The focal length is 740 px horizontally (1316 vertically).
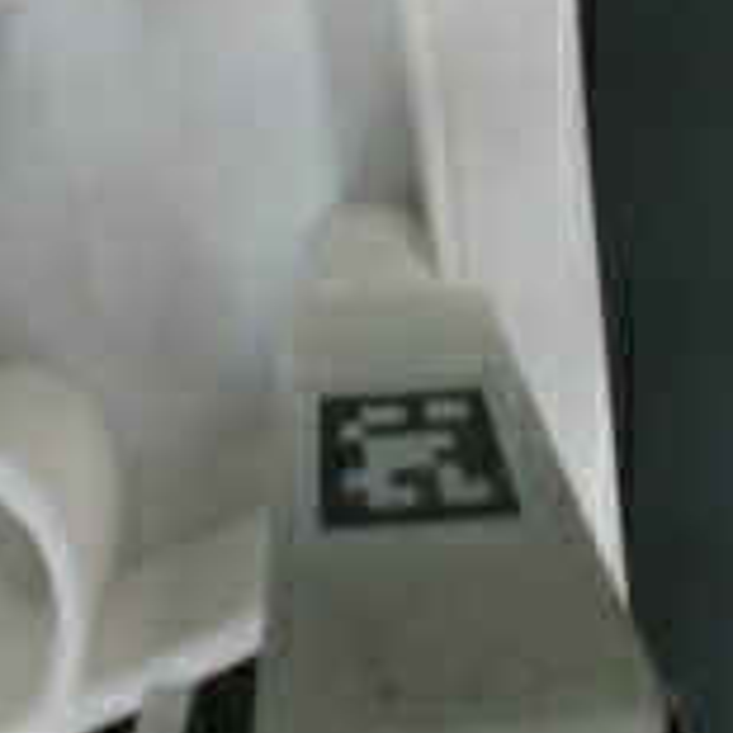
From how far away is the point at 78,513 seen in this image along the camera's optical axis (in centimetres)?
13.0

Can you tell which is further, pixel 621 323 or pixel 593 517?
pixel 621 323

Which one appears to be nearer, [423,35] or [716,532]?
[423,35]

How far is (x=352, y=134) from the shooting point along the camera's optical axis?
138mm

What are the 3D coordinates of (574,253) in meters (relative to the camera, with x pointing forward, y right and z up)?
(0.116, 0.033, 0.010)

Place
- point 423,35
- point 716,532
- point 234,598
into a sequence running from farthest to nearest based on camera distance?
point 716,532 → point 234,598 → point 423,35

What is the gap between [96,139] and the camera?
13.6cm

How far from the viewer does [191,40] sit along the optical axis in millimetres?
134

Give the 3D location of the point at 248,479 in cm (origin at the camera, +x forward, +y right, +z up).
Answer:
(15.0, -2.4, -1.3)

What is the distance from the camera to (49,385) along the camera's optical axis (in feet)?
0.46

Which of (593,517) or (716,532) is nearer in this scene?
(593,517)

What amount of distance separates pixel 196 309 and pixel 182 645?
3.5 centimetres

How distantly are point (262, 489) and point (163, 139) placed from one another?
4.3 centimetres

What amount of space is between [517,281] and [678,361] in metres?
0.05

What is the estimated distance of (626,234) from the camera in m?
0.15

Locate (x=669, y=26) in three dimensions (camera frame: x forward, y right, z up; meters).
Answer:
(0.139, 0.057, 0.036)

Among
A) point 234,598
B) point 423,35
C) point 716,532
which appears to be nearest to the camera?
point 423,35

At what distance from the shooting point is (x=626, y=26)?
5.46 inches

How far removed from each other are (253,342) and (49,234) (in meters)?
0.04

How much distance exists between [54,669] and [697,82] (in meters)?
0.13

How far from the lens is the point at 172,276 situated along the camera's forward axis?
14.2cm

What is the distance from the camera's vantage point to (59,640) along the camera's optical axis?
0.13 meters
